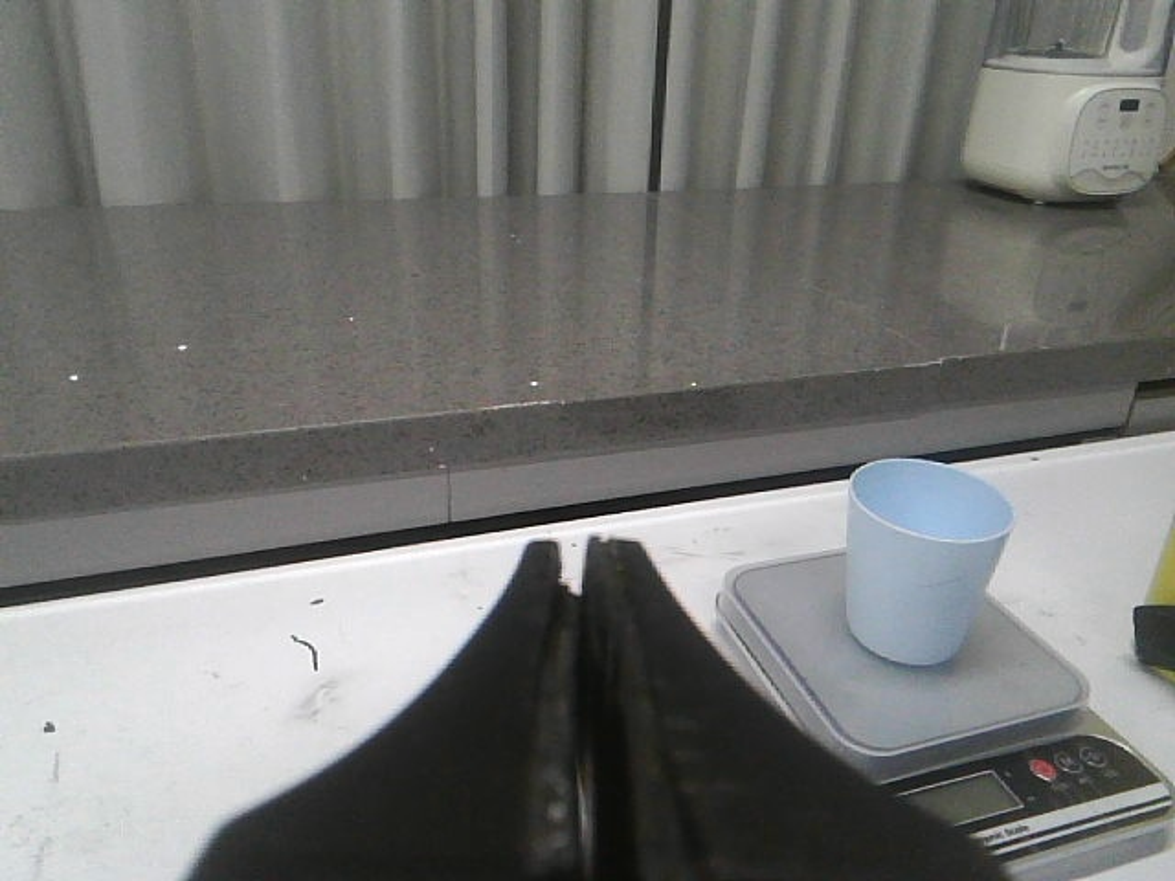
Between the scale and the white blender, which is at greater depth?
The white blender
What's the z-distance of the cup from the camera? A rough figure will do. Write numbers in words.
Forty-two centimetres
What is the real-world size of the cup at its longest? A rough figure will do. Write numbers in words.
Ten centimetres
